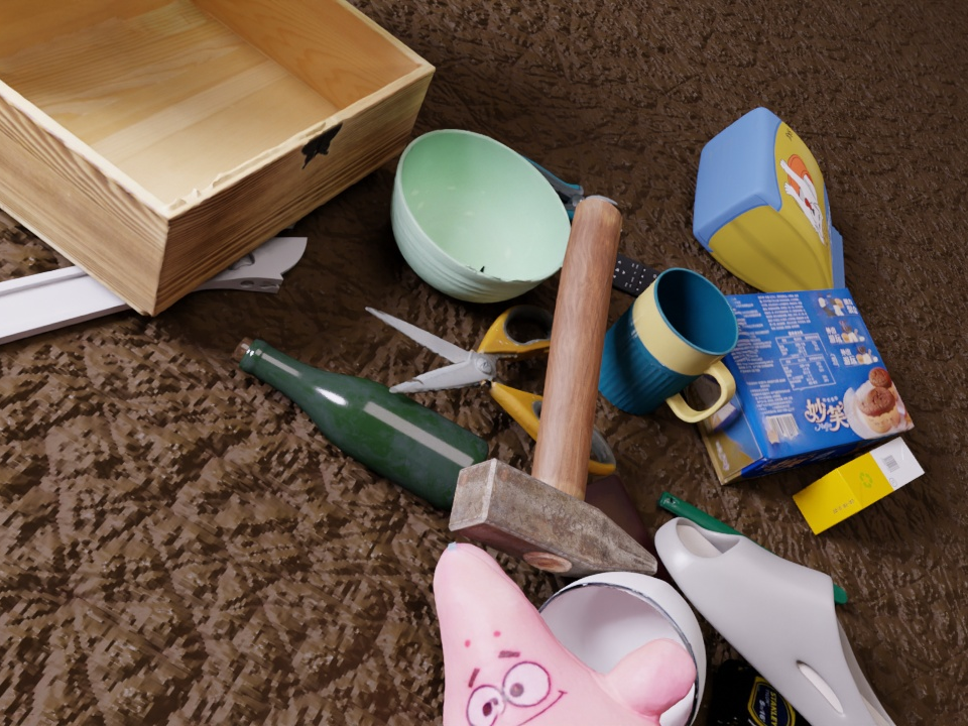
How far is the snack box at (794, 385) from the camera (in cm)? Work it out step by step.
Edges: (699, 424), (913, 423)
Physical size ≈ 19.7 cm
Size in pixels = √((913 - 699)² + (424 - 423)²) = 214 px
Focal length ≈ 930 px
Depth = focal length · physical size / size in pixels = 930 · 19.7 / 214 = 85.6 cm
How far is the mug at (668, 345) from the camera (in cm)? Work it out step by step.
Edges: (681, 268), (682, 420)
Physical size ≈ 12.6 cm
Size in pixels = √((682 - 681)² + (420 - 268)²) = 152 px
Depth = focal length · physical size / size in pixels = 930 · 12.6 / 152 = 77.1 cm
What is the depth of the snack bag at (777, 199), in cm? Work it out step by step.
Edges: (764, 107), (764, 292)
Physical size ≈ 20.0 cm
Size in pixels = 292 - 107 = 185 px
Depth = focal length · physical size / size in pixels = 930 · 20.0 / 185 = 100.5 cm
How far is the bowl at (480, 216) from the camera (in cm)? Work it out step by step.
Edges: (391, 216), (569, 216)
Physical size ≈ 14.3 cm
Size in pixels = 569 - 391 = 178 px
Depth = focal length · physical size / size in pixels = 930 · 14.3 / 178 = 74.7 cm
